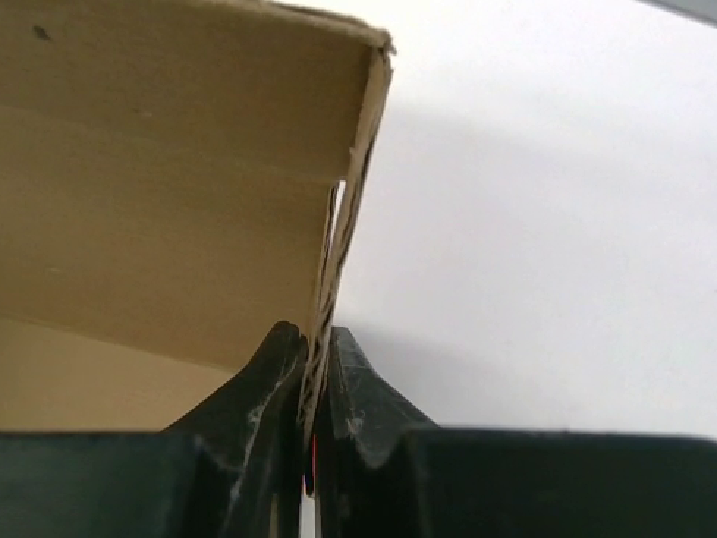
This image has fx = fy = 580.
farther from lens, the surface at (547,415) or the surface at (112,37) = surface at (547,415)
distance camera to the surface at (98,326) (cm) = 28.2
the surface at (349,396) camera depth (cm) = 9.3
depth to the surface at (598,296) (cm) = 37.2
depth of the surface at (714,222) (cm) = 38.7
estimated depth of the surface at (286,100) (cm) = 9.6
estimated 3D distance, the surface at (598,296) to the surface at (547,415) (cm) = 8.2
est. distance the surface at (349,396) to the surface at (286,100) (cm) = 5.0
